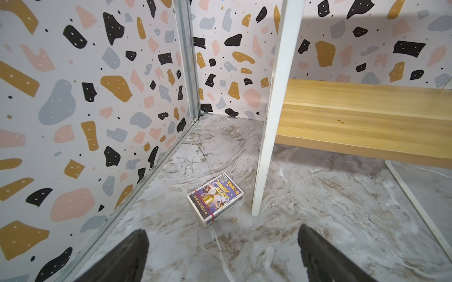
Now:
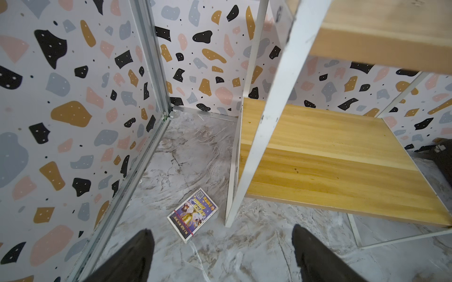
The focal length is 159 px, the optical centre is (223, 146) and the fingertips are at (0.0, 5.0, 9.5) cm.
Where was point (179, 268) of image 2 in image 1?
[194, 254]
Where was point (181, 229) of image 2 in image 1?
[201, 209]
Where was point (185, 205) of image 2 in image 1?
[207, 186]
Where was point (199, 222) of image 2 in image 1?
[222, 205]
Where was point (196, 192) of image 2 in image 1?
[220, 176]
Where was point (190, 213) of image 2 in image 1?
[211, 195]
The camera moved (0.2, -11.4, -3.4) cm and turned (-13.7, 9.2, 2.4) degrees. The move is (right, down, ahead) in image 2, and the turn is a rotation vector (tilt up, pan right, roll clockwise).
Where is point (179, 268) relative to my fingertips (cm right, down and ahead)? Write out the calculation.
Same point in image 1: (194, 254)
Lens distortion: small
Corrected for the turn = (194, 254) rotated by (13.7, -9.2, -2.4) degrees = (175, 210)
Parallax in y = 210 - 268 = -58 px
Pixels from centre = 210 - 146 = 64 px
Depth = (focal length * move down - pixels from centre * move ahead) / parallax = (159 * (-11.4) - 64 * (-3.4)) / (-58) = (-1812.6 - (-217.6)) / (-58) = -1595 / (-58) = 27.5 cm
Right of the camera ~ -7.6 cm
Down from the camera ~ 19.9 cm
Offset = (right, down, depth) - fingertips = (-7.6, 19.9, 27.5) - (0.0, 5.0, 9.5) = (-7.6, 14.9, 18.0) cm
Is that point where the fingertips would close? no
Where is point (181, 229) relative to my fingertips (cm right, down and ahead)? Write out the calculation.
Same point in image 1: (201, 209)
Lens distortion: small
Corrected for the turn = (201, 209) rotated by (13.7, -9.2, -2.4) degrees = (178, 171)
Parallax in y = 171 - 229 = -58 px
Pixels from centre = 171 - 146 = 25 px
Depth = (focal length * move down - pixels from centre * move ahead) / parallax = (159 * (-11.4) - 25 * (-3.4)) / (-58) = (-1812.6 - (-85)) / (-58) = -1727.6 / (-58) = 29.8 cm
Right of the camera ~ -7.8 cm
Down from the camera ~ 14.6 cm
Offset = (right, down, depth) - fingertips = (-7.8, 14.6, 29.8) - (0.0, 5.0, 9.5) = (-7.8, 9.6, 20.3) cm
Is that point where the fingertips would close? no
